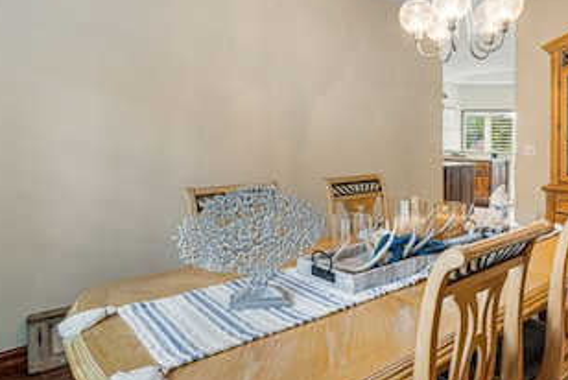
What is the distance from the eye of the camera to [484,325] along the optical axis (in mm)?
1200

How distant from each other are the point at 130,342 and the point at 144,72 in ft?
6.69

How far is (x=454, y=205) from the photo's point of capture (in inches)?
89.2

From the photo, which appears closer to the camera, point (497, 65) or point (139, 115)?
point (139, 115)

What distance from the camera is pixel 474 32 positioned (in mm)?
2351

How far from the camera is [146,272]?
3.02 m

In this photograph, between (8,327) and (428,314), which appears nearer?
(428,314)

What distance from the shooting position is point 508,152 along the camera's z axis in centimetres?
993

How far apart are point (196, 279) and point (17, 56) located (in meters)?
1.67

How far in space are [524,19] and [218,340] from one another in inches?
163

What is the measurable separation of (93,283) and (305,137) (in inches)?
73.6

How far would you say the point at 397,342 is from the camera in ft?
3.95

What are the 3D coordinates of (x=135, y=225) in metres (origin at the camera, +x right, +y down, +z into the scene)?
(-0.90, 0.20, 2.95)

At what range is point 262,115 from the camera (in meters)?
3.48

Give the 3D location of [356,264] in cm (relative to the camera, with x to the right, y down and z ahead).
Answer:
(28, 27, 170)

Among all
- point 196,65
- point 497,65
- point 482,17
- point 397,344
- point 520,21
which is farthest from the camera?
point 497,65

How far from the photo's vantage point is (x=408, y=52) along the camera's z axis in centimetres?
449

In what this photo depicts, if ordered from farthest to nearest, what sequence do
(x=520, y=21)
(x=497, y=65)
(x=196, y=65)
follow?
(x=497, y=65) > (x=520, y=21) > (x=196, y=65)

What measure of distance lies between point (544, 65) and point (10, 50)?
4101 millimetres

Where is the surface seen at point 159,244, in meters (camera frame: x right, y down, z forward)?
(-0.78, 0.33, 3.05)

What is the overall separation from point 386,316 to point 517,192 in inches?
130

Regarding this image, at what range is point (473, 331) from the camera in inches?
45.7

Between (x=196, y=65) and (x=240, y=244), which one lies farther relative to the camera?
(x=196, y=65)
